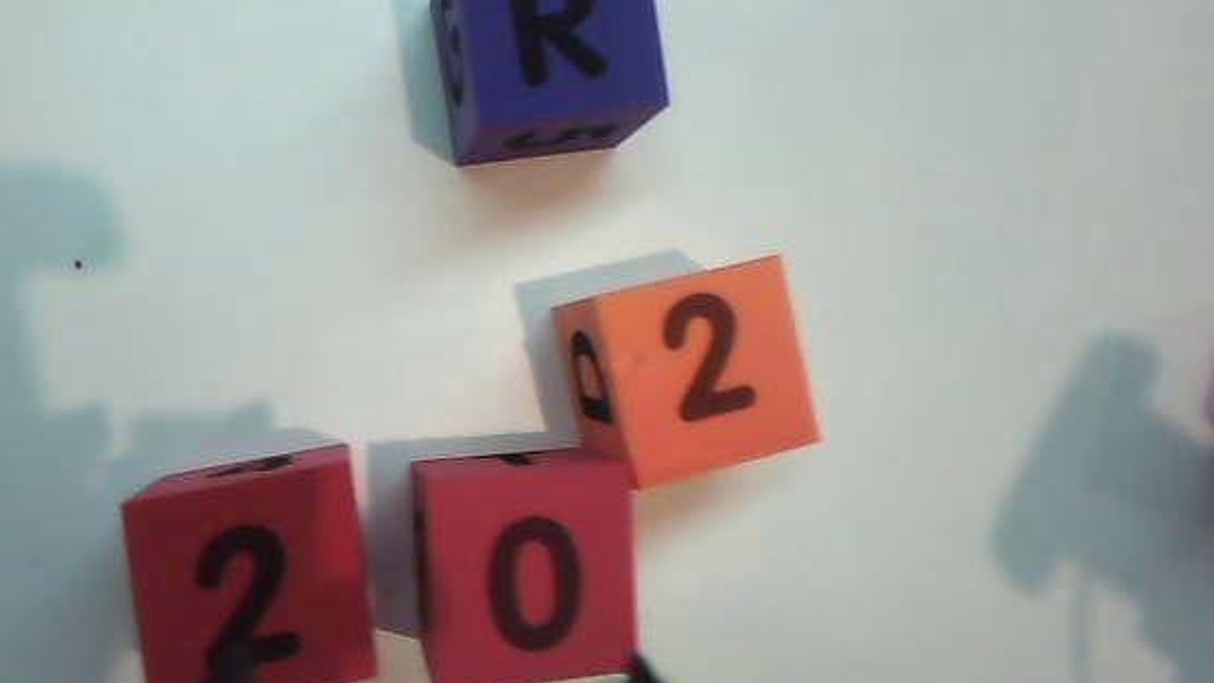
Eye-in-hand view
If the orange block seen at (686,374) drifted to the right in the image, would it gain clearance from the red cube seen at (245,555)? Yes
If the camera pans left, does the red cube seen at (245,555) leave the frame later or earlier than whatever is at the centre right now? Later
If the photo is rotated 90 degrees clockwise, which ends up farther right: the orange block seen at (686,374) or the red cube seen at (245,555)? The orange block
